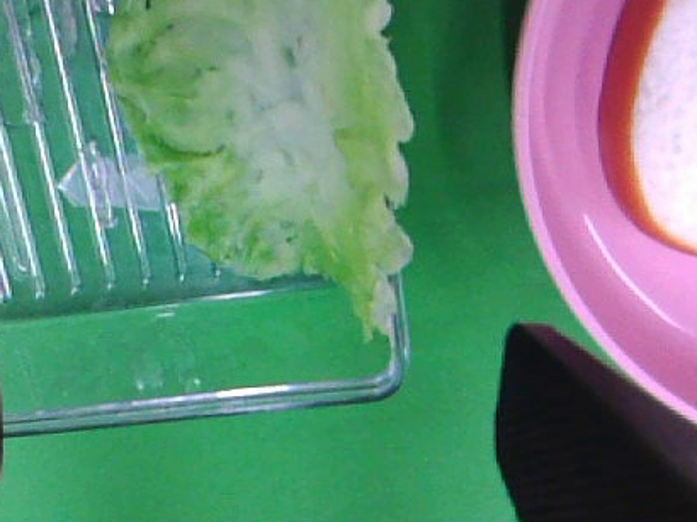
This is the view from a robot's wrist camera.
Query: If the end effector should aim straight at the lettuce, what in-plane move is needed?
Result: right by 0.4 cm, then up by 1.9 cm
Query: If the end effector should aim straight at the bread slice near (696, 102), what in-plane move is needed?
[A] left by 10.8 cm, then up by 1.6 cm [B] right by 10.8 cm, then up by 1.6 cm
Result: [B]
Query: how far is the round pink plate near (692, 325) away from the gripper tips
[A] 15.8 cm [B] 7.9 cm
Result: [A]
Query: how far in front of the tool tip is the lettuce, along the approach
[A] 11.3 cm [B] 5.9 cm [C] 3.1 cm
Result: [A]
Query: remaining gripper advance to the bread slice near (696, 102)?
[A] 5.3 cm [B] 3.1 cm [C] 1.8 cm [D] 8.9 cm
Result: [D]
